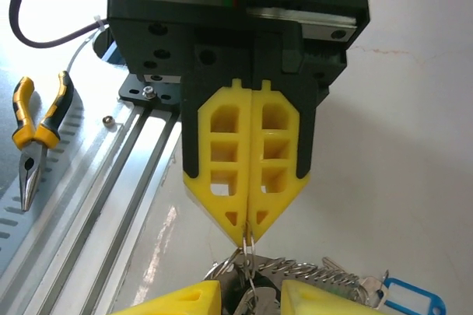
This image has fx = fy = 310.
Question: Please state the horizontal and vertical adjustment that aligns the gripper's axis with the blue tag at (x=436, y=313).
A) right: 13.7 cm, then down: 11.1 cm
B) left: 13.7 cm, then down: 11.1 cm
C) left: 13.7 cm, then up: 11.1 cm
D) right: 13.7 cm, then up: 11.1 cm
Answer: A) right: 13.7 cm, then down: 11.1 cm

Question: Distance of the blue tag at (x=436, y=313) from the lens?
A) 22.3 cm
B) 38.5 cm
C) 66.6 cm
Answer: A) 22.3 cm

